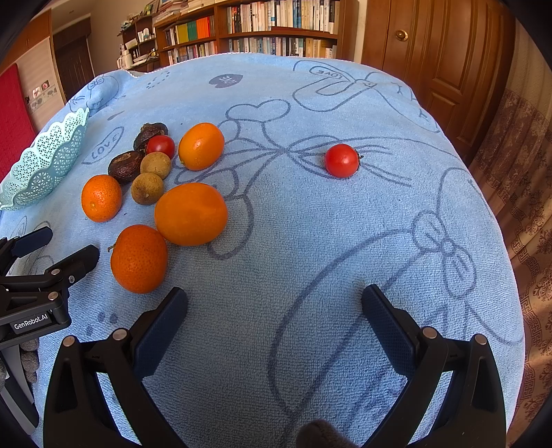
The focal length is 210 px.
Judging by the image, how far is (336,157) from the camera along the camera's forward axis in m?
0.152

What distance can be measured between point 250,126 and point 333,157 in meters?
0.102

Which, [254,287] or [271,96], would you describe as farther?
[271,96]

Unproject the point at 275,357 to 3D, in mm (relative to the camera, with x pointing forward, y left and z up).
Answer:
(89, 0, -65)

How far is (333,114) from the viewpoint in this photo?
22.5 centimetres

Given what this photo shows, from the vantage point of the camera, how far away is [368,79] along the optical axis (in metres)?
0.325

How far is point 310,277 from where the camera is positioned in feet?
0.378

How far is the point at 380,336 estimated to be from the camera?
0.081m

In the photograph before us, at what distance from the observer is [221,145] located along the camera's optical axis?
0.164m

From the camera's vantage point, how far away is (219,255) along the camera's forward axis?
0.123m

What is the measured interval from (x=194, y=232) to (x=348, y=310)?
93 mm

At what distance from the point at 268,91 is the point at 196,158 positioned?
0.184 metres

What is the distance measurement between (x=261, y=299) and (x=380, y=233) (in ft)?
0.289

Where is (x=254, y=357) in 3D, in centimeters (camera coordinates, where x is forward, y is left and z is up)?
(8.9, 1.0, -6.5)

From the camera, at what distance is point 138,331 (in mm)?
63

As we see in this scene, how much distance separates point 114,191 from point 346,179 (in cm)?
18.6

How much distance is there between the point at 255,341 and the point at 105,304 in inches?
4.03

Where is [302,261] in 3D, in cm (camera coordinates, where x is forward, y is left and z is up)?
(12.1, -1.5, -2.1)

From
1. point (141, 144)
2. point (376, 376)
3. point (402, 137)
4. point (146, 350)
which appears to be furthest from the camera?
point (402, 137)

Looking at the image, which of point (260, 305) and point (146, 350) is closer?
point (146, 350)

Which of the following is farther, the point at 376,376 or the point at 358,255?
the point at 358,255

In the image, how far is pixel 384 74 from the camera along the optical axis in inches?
13.18

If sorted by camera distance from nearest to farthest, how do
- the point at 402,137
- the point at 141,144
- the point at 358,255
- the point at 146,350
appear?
the point at 146,350, the point at 358,255, the point at 141,144, the point at 402,137
